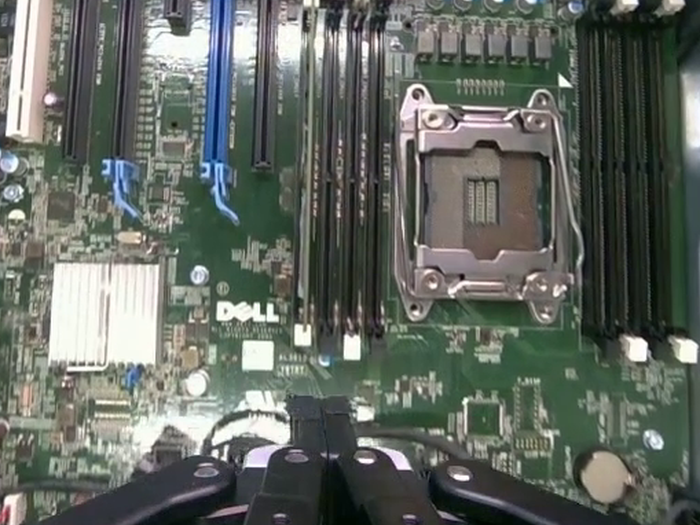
Along the viewing direction, how far away is the motherboard (centimetres)? Format: JSON
=> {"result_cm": 23.7}
Determine the physical width of the finned silver heatsink at pixel 105,318. Give it in centimetres. Format: JSON
=> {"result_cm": 4.5}
I need the actual distance from the finned silver heatsink at pixel 105,318 to the motherboard at pixel 330,138, not the on-screen one. Give it in centimetres. Format: JSON
=> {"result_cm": 12.1}
What's the camera depth reading for the finned silver heatsink at pixel 105,318 (centimetres)? Format: JSON
=> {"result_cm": 22.1}
